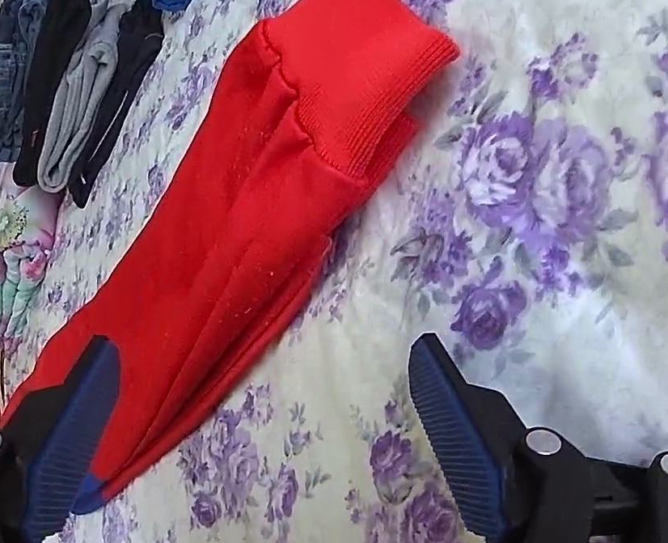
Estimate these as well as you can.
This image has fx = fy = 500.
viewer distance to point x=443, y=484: 12.3 centimeters
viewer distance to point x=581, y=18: 10.7 centimeters
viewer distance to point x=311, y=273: 17.9 centimeters
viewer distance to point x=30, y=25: 46.1 centimeters
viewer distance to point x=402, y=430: 13.8 centimeters
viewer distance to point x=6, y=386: 88.3 centimeters
